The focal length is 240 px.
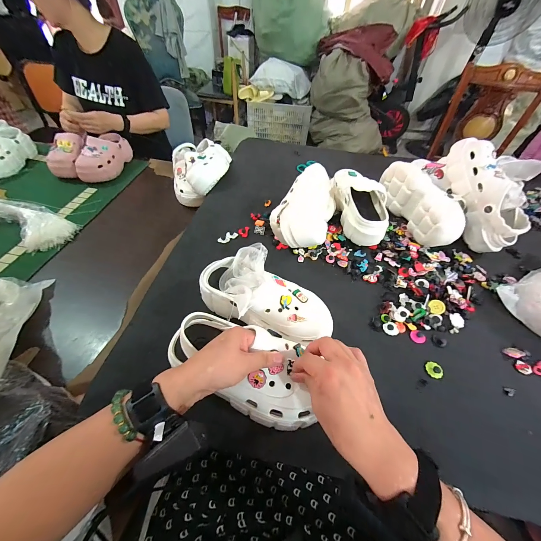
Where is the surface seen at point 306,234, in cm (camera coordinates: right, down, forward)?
(7.6, -7.4, 50.4)

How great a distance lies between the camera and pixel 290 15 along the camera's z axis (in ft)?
6.551

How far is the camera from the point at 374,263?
56.0 cm

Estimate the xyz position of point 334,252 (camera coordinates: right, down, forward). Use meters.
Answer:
(0.152, -0.044, 0.576)

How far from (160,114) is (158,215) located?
1.687 ft

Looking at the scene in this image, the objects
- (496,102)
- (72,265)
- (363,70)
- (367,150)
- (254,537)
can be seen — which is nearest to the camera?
(254,537)

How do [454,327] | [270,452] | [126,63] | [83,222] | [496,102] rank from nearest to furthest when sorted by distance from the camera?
[454,327]
[270,452]
[83,222]
[126,63]
[496,102]

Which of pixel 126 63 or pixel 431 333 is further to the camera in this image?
pixel 126 63

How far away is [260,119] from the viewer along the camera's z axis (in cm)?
229.6

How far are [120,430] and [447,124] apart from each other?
1910 mm

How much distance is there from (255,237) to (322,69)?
2.100 metres

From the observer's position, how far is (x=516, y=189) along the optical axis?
0.509 meters

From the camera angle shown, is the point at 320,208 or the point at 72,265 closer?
the point at 320,208

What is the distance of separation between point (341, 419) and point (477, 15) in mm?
2888

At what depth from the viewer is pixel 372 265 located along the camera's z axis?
1.829ft

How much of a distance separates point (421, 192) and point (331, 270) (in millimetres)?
292

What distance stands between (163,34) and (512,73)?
241.9 cm

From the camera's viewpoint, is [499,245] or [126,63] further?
[126,63]

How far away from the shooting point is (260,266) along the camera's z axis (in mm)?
399

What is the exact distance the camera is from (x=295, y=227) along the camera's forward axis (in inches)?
19.90

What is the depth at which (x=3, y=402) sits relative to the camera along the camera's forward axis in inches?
13.88

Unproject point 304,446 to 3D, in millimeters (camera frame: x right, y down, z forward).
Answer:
(71, 372, 510)

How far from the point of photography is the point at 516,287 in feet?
1.548
